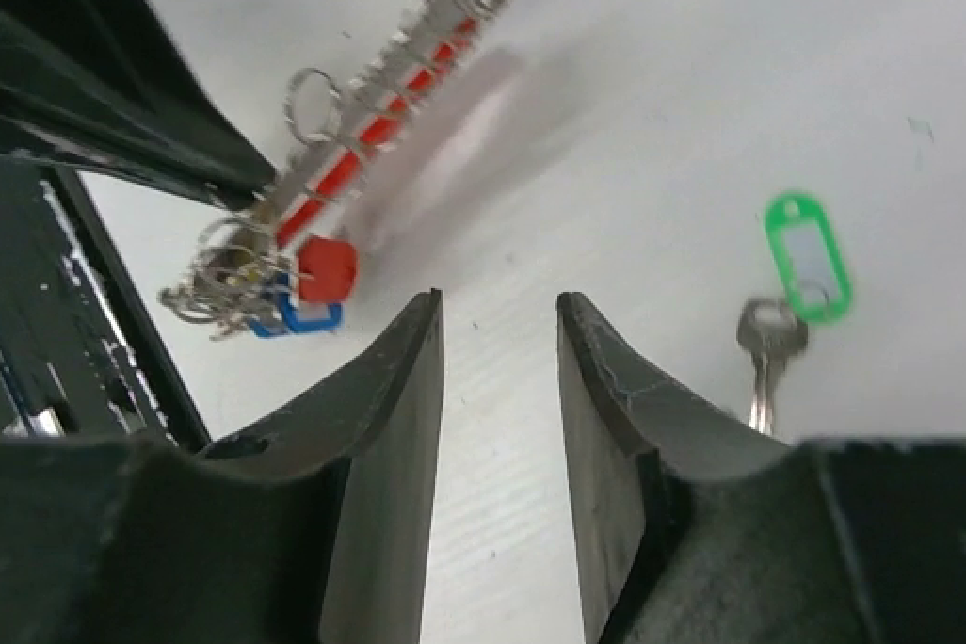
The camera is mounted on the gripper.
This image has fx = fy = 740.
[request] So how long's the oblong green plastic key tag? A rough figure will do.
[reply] 2 inches
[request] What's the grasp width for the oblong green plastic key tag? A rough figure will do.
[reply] 1 inch
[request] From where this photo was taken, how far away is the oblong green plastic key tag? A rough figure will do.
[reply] 11 inches
